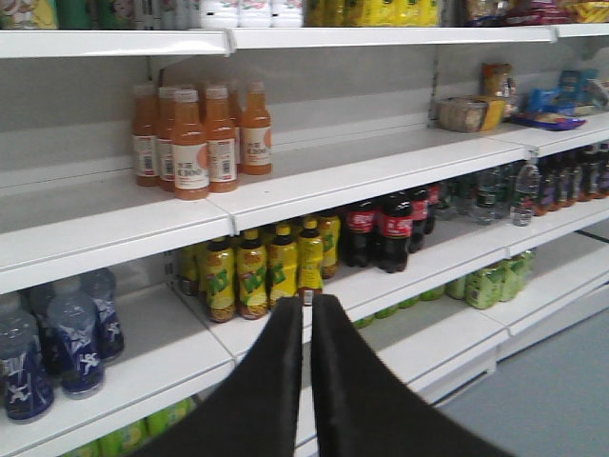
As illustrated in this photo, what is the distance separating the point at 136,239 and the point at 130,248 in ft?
0.05

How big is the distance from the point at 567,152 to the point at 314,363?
188.2 cm

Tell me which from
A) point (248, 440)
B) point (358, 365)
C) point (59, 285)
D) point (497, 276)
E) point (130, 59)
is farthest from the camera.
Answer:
point (497, 276)

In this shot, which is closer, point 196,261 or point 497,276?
point 196,261

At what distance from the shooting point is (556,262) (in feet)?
6.13

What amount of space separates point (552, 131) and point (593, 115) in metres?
0.39

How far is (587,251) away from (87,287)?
6.294 feet

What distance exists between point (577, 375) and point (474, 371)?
0.36 m

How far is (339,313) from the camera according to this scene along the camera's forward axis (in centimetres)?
10.7

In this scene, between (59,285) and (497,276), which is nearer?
(59,285)

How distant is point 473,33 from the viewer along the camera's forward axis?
1.05 metres

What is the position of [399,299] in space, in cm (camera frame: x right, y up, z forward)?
(23.9, -21.4, 116.9)

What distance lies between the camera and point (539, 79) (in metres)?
1.85

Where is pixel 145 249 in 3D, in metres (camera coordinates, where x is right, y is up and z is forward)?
(-0.246, -0.058, 0.740)

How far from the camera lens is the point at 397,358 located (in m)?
1.32

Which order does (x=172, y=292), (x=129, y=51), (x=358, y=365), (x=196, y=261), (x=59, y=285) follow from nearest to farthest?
(x=358, y=365), (x=129, y=51), (x=59, y=285), (x=196, y=261), (x=172, y=292)

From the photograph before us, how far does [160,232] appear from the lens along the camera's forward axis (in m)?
0.76

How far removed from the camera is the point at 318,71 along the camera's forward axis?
121.8 centimetres

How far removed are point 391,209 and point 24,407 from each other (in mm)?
867

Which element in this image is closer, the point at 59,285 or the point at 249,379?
the point at 249,379

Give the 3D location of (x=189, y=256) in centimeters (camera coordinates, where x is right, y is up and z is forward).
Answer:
(-25.3, -9.8, 106.0)

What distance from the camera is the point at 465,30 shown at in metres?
1.03

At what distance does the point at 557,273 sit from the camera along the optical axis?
1788mm
